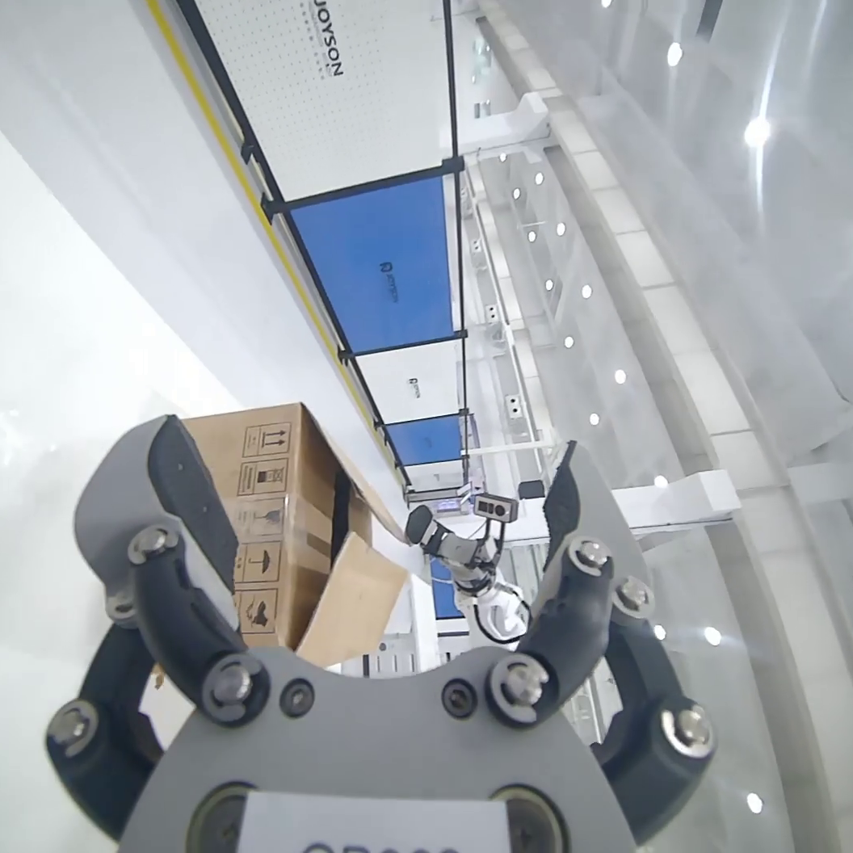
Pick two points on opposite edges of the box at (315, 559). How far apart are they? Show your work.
Actual span ≈ 28.1 cm
Edge pixels: (273, 407), (343, 659)
Span in the image = √((343 - 273)² + (659 - 407)²) = 262 px
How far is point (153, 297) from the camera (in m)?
1.277
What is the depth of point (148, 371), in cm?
40.5
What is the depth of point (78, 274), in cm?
33.1
